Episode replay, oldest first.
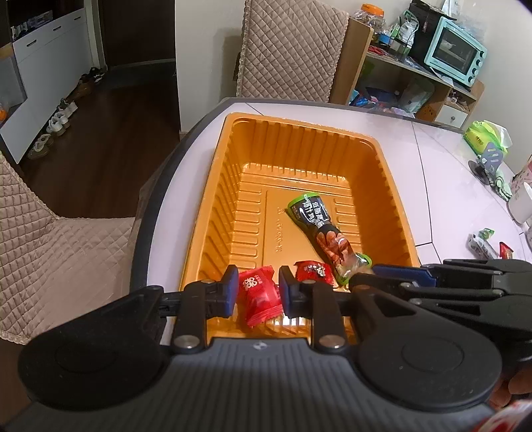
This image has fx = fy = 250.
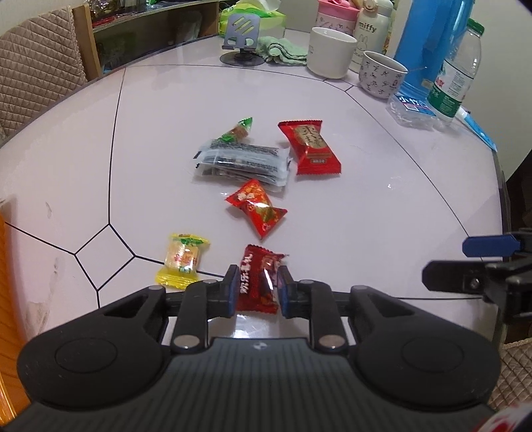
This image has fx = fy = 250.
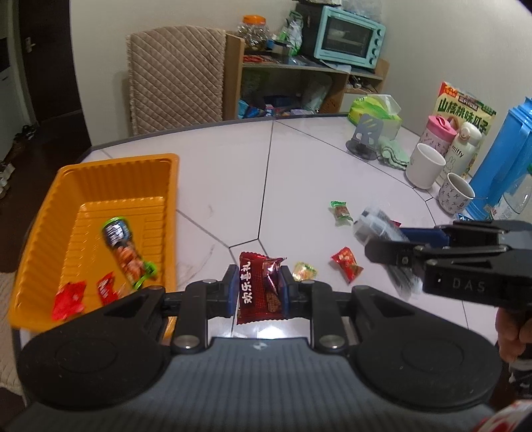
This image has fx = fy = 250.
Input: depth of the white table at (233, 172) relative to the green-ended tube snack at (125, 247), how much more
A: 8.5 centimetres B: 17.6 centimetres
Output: B
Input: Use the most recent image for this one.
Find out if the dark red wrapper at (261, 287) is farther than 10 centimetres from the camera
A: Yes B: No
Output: A
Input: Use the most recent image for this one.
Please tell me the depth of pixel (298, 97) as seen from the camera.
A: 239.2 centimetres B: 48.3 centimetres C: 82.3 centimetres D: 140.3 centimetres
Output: D
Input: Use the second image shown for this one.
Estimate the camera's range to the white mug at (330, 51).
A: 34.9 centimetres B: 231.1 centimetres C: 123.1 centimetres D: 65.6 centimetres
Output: A
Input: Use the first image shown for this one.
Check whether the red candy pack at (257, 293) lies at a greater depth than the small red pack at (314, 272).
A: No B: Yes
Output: A
